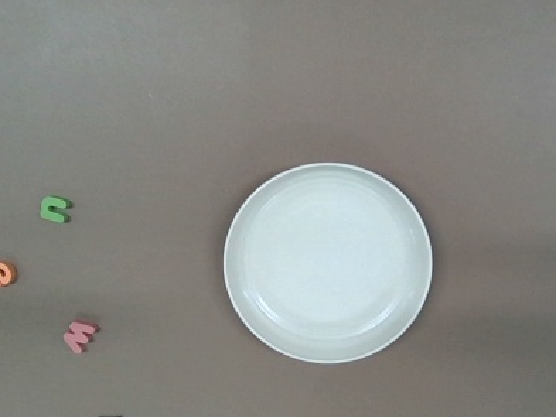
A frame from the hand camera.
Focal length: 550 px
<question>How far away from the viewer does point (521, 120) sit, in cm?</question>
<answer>Maybe 49.8 centimeters.</answer>
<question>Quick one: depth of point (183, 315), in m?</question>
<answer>Looks like 0.566 meters.</answer>
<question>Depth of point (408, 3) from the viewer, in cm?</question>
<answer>I'd estimate 49.3 centimeters.</answer>
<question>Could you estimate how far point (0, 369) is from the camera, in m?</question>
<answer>Looks like 0.599 meters.</answer>
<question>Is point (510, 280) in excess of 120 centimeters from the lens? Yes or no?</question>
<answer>No</answer>
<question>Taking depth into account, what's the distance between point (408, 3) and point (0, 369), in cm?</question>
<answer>Roughly 55.5 centimeters in a straight line.</answer>
